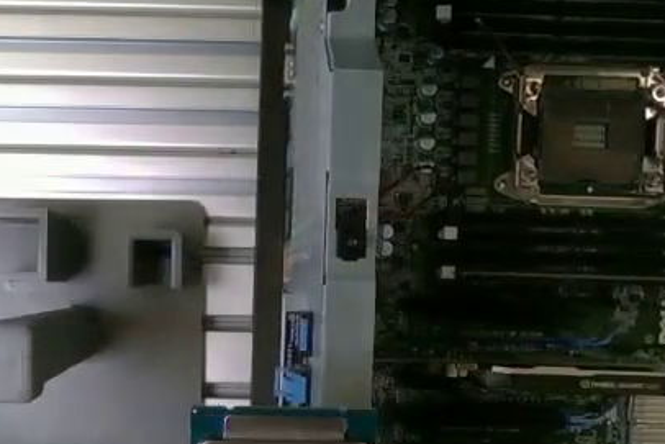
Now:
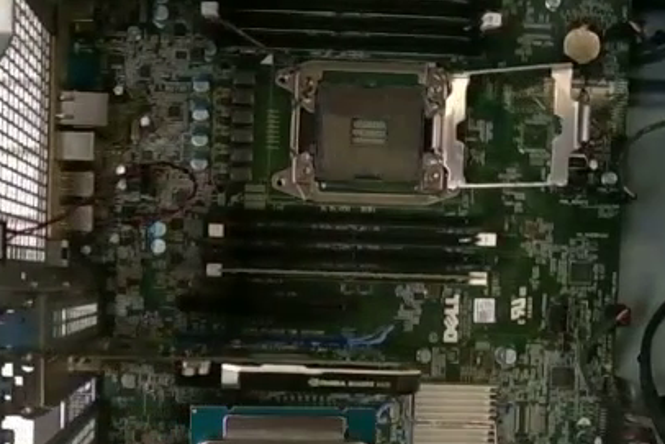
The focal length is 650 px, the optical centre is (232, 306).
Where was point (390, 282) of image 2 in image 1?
[608, 284]
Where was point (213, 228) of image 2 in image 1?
[448, 231]
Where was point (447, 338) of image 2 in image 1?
[663, 339]
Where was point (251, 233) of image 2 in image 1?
[473, 235]
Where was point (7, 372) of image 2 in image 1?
hidden
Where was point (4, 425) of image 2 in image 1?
hidden
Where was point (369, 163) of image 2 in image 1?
[590, 166]
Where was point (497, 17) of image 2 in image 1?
out of view
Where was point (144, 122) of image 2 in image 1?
hidden
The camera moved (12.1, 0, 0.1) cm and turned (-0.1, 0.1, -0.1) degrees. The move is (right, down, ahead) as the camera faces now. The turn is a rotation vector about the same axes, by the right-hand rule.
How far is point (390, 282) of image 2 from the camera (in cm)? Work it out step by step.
Same point in image 1: (608, 284)
Lens distortion: small
Corrected for the turn = (608, 284) rotated by (0.1, -0.1, 0.1) degrees = (607, 284)
Parallax in x = 607 - 390 = 217 px
Pixels from centre = 607 - 232 = 375 px
Depth = (focal length * move right - pixels from centre * move ahead) / parallax = (650 * 12.1 - 375 * 0.1) / 217 = (7865 - 37.5) / 217 = 7827.5 / 217 = 36.1 cm
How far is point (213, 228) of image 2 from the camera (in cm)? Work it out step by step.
Same point in image 1: (448, 231)
Lens distortion: small
Corrected for the turn = (448, 231) rotated by (0.1, -0.1, 0.1) degrees = (447, 230)
Parallax in x = 447 - 213 = 234 px
Pixels from centre = 447 - 232 = 215 px
Depth = (focal length * move right - pixels from centre * move ahead) / parallax = (650 * 12.1 - 215 * 0.1) / 234 = (7865 - 21.5) / 234 = 7843.5 / 234 = 33.5 cm
